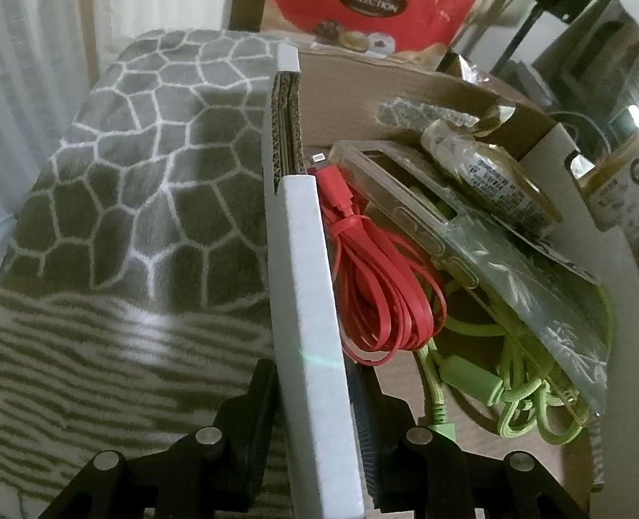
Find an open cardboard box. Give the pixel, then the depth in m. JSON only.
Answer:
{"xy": [429, 88], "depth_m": 0.146}

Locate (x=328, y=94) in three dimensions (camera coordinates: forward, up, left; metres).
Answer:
(0.143, 0.076, -0.005)

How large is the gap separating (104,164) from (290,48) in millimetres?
107

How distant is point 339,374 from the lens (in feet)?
0.204

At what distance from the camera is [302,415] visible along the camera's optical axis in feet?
0.201

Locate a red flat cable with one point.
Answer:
[374, 288]

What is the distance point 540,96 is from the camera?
71.4cm

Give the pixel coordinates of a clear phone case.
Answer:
(485,260)

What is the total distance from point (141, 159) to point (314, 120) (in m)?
0.088

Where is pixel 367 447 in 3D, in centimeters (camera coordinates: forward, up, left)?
(7.4, -4.6, -1.2)

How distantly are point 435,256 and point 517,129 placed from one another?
120mm

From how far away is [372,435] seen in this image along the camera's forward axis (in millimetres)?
73

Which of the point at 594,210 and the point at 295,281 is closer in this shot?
the point at 295,281

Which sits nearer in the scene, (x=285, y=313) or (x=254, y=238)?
(x=285, y=313)

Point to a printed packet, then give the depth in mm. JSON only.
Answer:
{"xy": [485, 177], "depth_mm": 132}

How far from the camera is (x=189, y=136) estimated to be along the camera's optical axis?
0.161 m

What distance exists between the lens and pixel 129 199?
137 mm

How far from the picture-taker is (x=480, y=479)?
2.32 inches

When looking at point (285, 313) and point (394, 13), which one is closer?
point (285, 313)

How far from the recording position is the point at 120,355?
107 mm

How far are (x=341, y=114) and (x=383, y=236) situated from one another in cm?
7.3

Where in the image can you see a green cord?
[513, 394]
